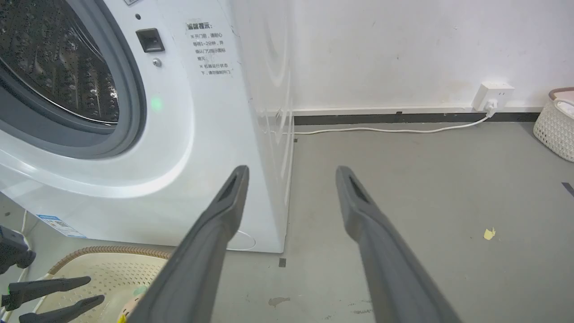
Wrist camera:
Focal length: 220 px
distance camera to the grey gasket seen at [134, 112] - 0.281 meters.
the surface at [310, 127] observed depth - 0.856 meters.
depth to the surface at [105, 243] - 0.570 meters.
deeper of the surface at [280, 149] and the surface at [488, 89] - The surface at [488, 89].
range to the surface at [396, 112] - 0.783 meters.
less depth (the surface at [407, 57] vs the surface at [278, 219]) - The surface at [278, 219].
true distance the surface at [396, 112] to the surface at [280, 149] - 0.550 meters.
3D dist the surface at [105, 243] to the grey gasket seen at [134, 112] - 0.497 meters.
